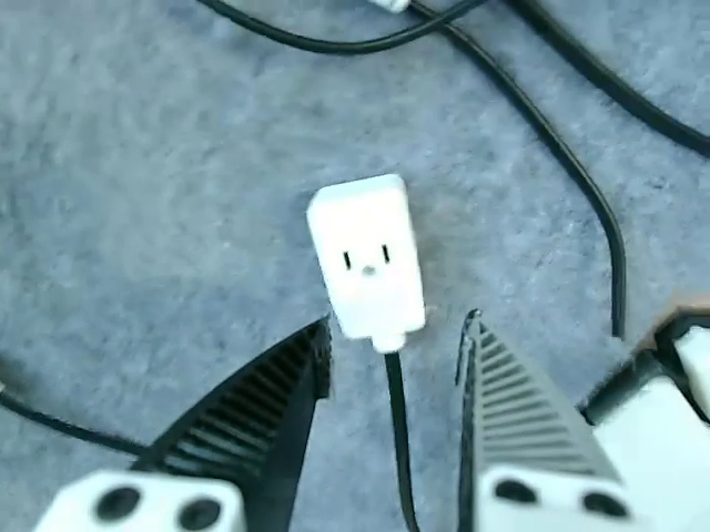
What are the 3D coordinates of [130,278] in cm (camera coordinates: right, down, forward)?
(-8.8, 0.4, 19.7)

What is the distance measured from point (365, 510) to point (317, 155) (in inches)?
6.50

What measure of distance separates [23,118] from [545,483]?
195 millimetres

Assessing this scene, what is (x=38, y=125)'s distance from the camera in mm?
177

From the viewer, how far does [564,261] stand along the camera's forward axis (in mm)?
181

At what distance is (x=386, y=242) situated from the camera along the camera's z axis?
0.536 ft

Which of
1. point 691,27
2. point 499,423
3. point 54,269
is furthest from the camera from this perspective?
point 54,269

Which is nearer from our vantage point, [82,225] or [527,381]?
[527,381]

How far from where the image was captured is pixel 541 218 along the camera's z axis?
0.176 m

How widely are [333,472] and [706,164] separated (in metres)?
0.189

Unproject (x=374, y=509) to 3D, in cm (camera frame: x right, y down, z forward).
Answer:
(0.9, 11.2, 23.4)

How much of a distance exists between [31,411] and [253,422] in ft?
0.608

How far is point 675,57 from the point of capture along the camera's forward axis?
0.505ft

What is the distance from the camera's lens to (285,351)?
11.9 centimetres

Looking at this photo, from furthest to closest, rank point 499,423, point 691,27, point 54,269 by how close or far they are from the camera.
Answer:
1. point 54,269
2. point 691,27
3. point 499,423

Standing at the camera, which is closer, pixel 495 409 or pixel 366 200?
pixel 495 409

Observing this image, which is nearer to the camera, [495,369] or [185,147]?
[495,369]

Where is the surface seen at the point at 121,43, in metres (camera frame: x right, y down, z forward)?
(-0.076, -0.073, 0.164)

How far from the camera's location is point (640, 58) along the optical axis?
15.5cm

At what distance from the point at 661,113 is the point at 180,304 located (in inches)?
7.18

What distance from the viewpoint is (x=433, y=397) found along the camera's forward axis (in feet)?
0.684

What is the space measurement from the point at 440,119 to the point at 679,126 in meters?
0.075

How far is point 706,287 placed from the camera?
18.2 cm
